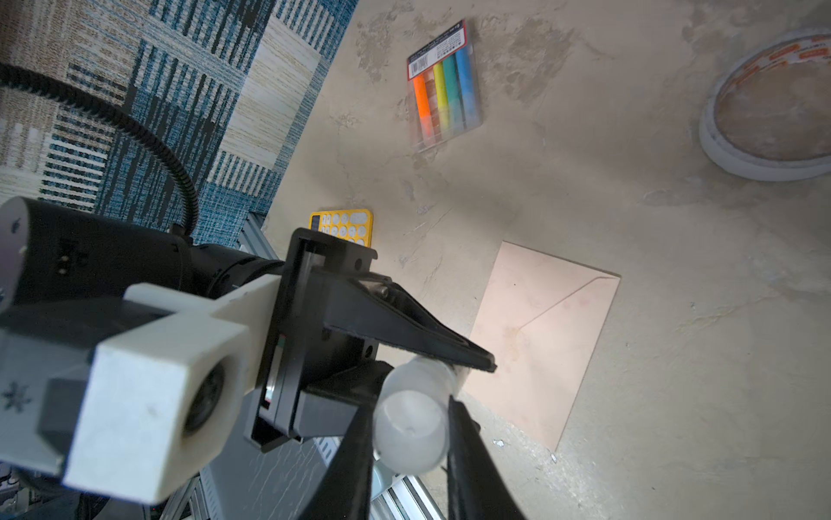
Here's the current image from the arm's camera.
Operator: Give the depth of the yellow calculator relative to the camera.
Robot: 46.0 cm.
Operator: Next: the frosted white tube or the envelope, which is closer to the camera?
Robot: The frosted white tube.
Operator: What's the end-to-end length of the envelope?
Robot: 16.0 cm.
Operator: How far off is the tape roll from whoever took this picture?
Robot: 20.9 cm.
